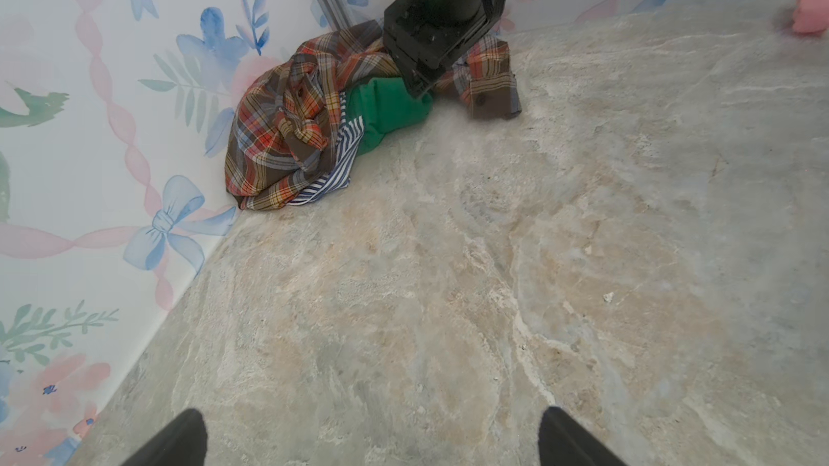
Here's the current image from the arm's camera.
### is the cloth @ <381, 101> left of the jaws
No

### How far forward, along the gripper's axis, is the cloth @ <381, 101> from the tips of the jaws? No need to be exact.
About 43 centimeters along the axis.

